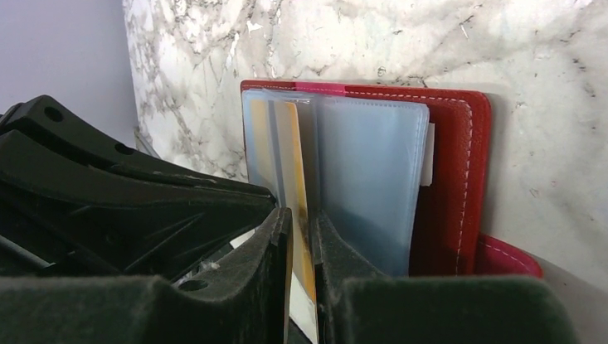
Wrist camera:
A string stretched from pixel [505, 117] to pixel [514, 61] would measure 14mm.
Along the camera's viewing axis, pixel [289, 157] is 165mm out.
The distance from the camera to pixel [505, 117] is 93mm.
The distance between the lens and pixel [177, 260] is 197mm.
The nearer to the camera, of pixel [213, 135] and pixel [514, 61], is pixel [514, 61].
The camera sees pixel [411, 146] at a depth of 106mm.
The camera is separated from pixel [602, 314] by 81mm.
